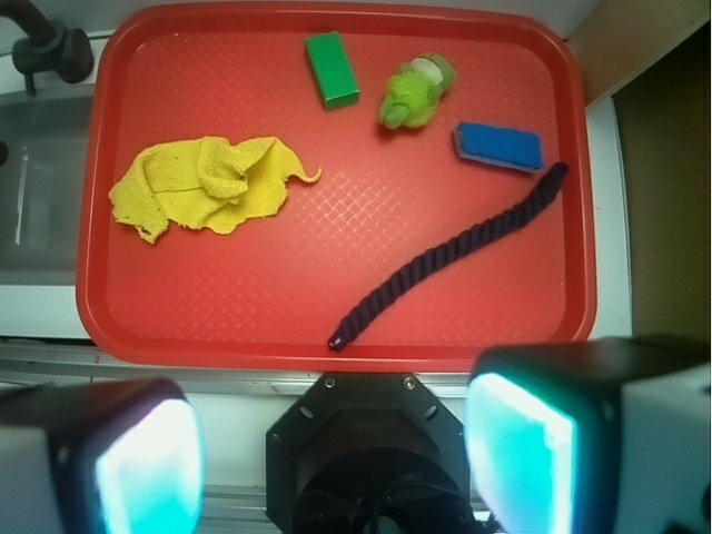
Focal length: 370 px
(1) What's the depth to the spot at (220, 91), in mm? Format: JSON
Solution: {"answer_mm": 299}
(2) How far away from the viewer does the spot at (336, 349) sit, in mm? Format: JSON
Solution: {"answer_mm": 281}
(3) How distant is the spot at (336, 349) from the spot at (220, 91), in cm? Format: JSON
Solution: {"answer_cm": 23.2}
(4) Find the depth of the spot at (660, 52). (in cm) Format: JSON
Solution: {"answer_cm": 22.0}
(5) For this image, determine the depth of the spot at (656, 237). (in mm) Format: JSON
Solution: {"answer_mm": 281}
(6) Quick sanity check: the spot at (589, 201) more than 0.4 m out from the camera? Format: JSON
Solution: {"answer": false}
